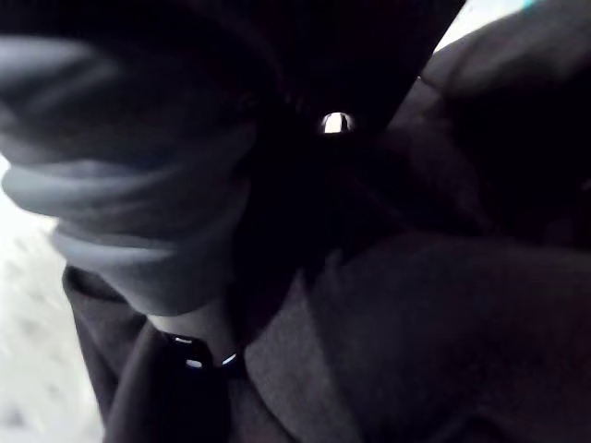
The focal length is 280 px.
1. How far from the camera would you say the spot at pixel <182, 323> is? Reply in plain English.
Depth: 3.0 in.
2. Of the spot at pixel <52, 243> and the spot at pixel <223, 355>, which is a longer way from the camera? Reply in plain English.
The spot at pixel <223, 355>, it's more distant.
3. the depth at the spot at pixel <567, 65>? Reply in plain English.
Looks like 4.1 in.
